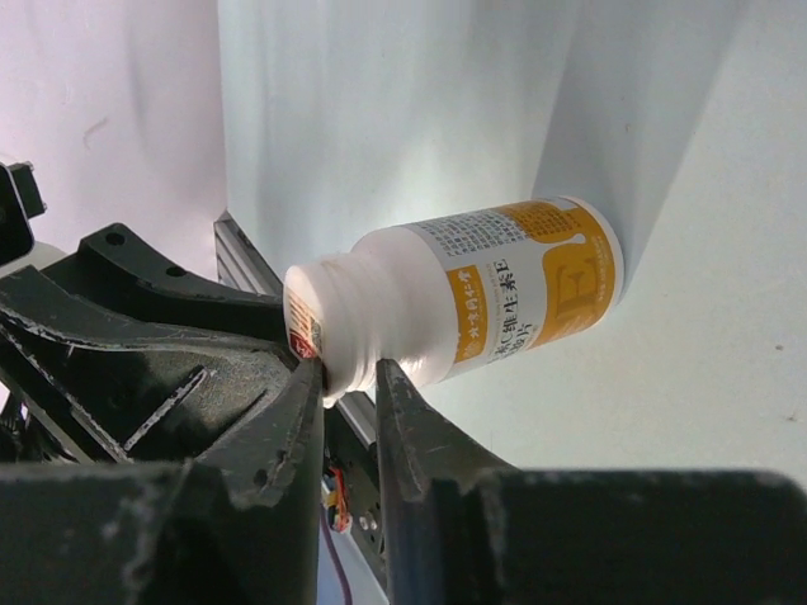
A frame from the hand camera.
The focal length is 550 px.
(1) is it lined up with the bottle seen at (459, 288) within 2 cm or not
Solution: No.
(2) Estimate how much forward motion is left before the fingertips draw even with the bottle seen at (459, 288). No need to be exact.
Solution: Around 2 cm forward.
